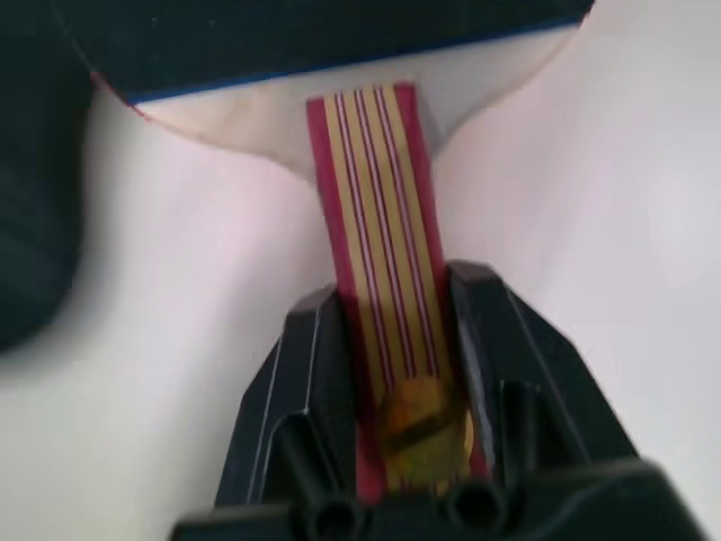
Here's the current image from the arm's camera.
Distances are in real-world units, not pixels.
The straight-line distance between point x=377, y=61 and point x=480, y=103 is 24 mm.
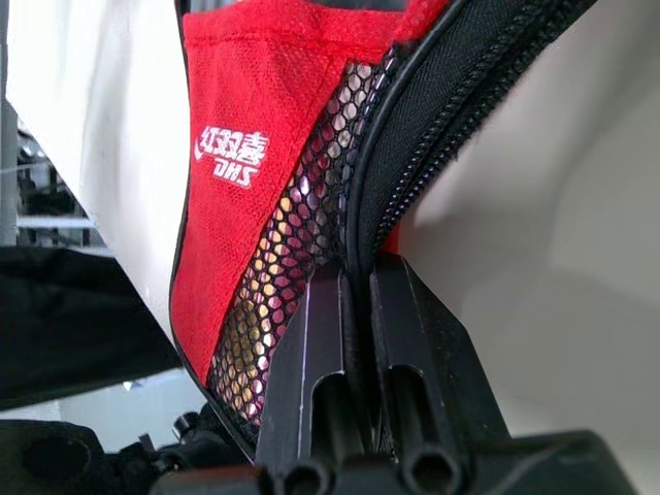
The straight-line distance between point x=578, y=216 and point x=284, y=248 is 65 mm.
